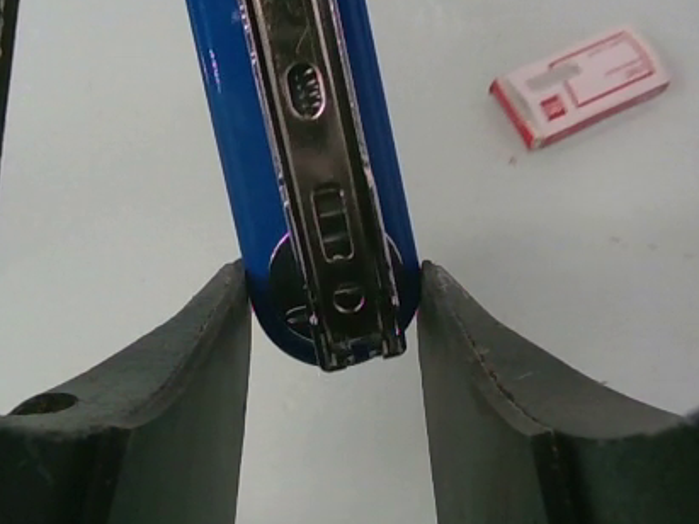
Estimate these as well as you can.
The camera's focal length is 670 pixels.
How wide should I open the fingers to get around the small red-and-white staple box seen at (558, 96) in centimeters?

Approx. 3.7cm.

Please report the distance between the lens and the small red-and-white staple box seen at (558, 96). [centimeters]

Approx. 30.5cm.

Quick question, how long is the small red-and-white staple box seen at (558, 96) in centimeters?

Approx. 7.6cm.

